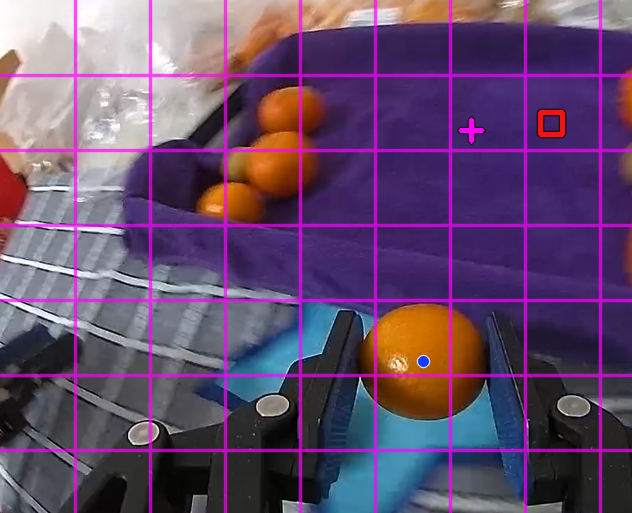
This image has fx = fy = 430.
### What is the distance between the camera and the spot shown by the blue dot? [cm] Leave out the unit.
9.6

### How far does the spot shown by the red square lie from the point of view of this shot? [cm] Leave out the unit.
21.0

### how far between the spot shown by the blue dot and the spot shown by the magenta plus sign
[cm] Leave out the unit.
17.7

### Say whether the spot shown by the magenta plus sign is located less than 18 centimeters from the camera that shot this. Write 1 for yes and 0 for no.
0

